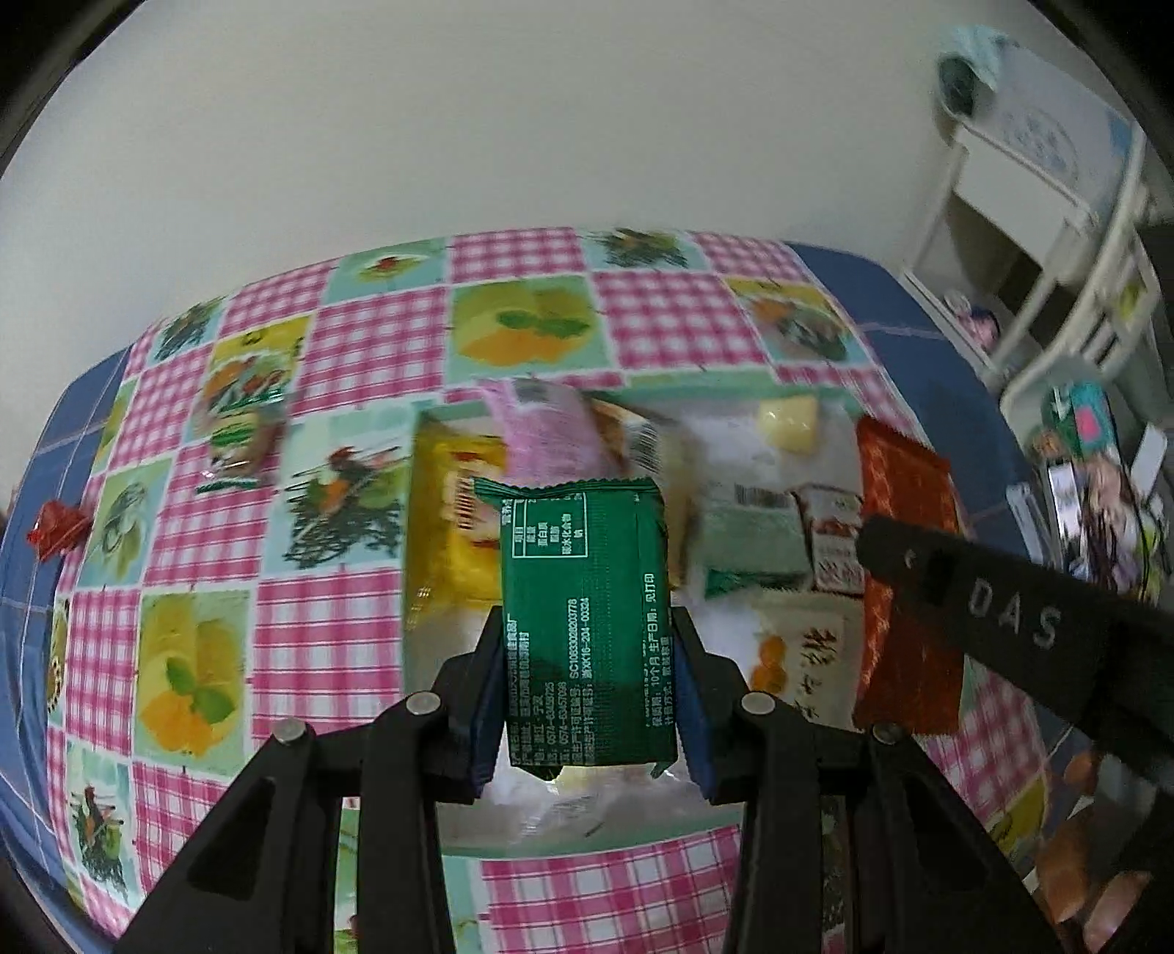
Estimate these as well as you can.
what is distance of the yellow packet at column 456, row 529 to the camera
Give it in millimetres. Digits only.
196
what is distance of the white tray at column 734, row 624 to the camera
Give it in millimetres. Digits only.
206
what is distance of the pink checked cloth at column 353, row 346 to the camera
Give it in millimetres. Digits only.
311
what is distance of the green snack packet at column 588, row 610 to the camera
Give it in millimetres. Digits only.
102
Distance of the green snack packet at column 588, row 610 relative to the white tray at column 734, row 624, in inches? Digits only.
5.1
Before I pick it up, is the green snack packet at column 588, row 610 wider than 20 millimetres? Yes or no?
yes
